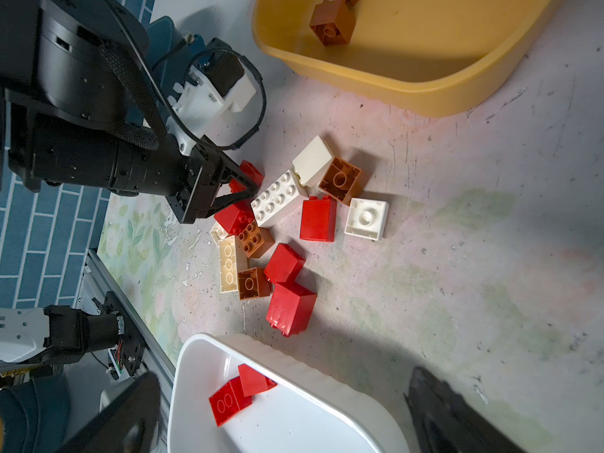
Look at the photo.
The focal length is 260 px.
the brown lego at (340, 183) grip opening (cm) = 3.7
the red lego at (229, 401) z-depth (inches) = 11.6
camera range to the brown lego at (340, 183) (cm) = 24.7
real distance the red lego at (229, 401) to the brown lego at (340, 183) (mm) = 258
